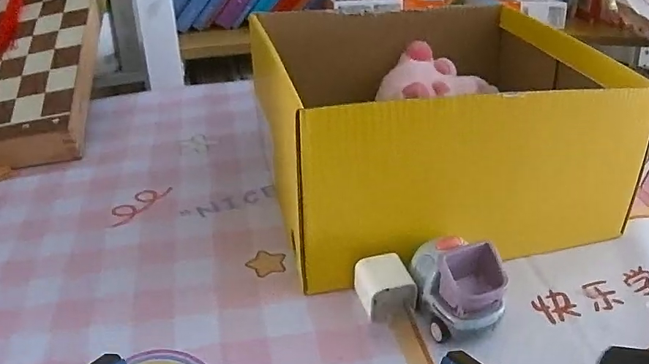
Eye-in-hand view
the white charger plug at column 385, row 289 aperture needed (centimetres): 3.1
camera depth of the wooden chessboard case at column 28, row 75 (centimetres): 48.0
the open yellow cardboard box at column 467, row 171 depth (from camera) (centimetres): 28.7
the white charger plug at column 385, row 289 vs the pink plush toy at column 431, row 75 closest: white charger plug
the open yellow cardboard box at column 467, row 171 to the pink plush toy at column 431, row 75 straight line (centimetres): 16.5
